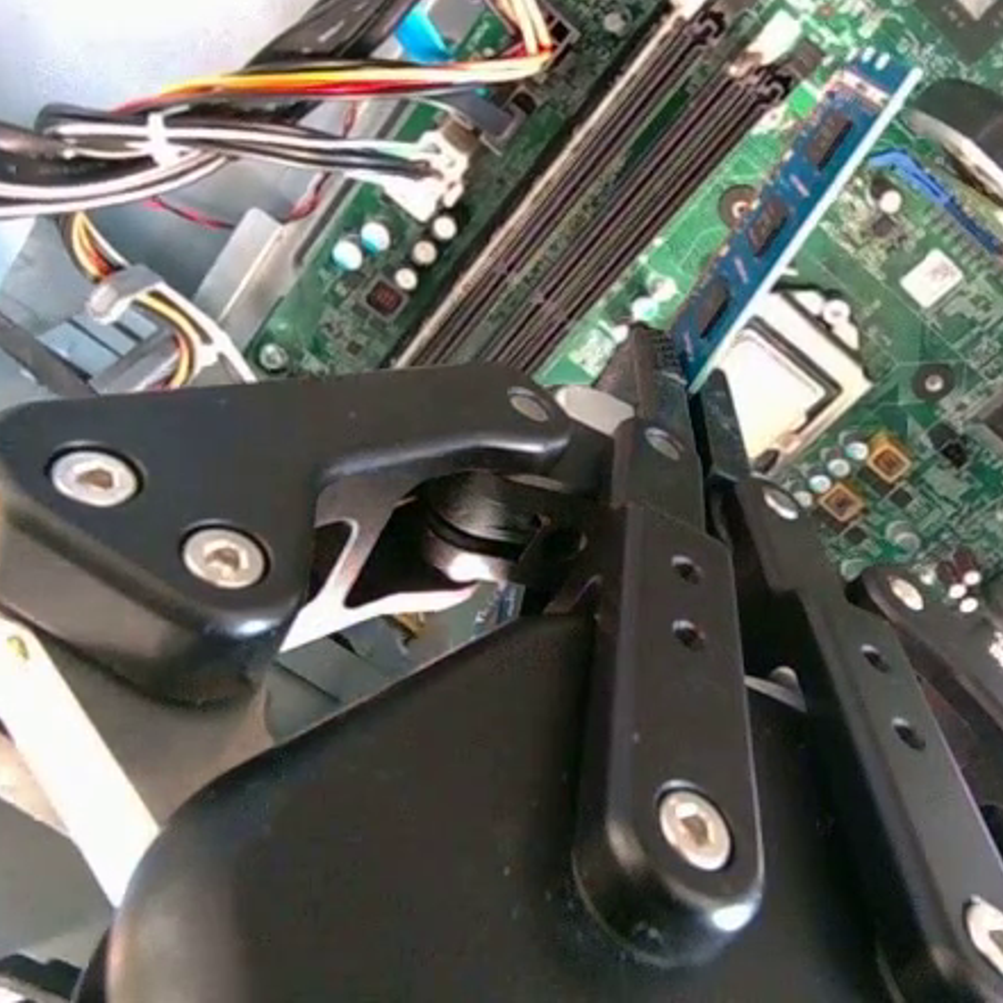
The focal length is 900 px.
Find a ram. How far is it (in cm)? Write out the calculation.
Pixel: (803, 194)
Edge pixels: (680, 358), (889, 58)
Apparent size = √((889 - 680)² + (358 - 58)²) = 366 px
Actual size ≈ 6.1 cm
Depth = focal length · actual size / apparent size = 900 · 6.1 / 366 = 15.0 cm
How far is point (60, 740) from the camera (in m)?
0.071
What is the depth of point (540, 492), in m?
0.115
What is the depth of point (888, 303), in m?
0.246
